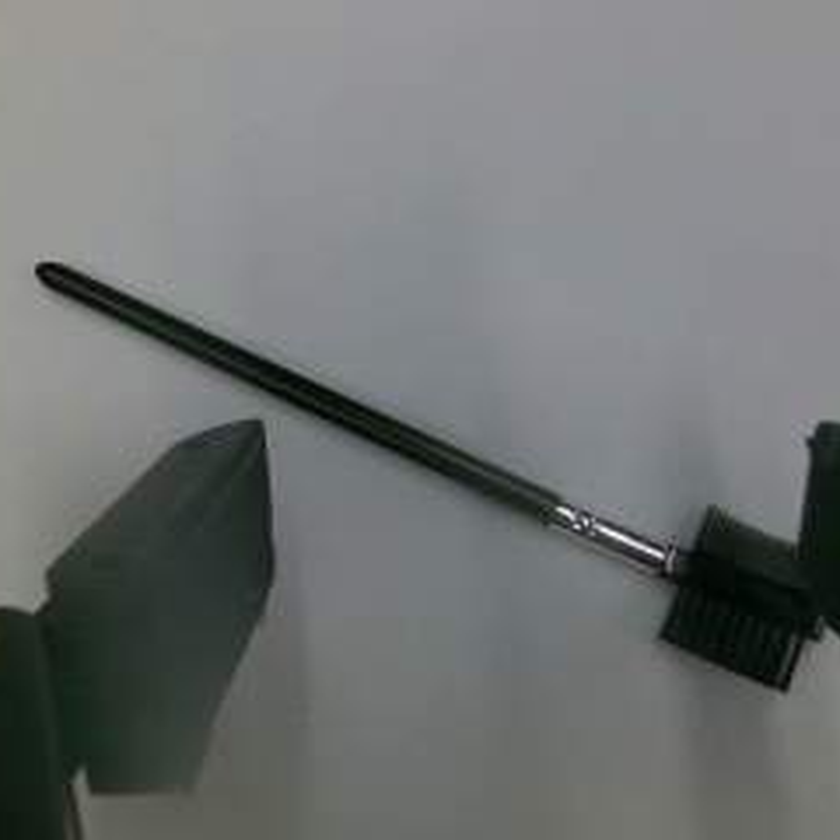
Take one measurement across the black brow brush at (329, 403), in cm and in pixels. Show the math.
Real size ≈ 16.4 cm
Opposite edges: (40, 267), (815, 634)
Size in the image = √((815 - 40)² + (634 - 267)²) = 858 px
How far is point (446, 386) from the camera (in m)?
0.145
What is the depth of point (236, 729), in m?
0.141
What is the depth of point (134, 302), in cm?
15.2
